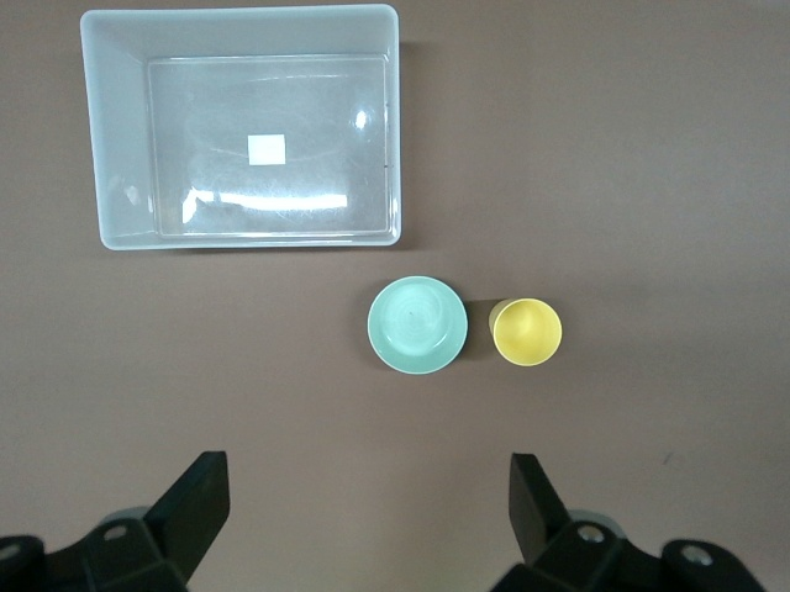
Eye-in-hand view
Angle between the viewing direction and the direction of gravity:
7°
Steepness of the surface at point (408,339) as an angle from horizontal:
3°
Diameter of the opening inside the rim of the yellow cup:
2.8 inches
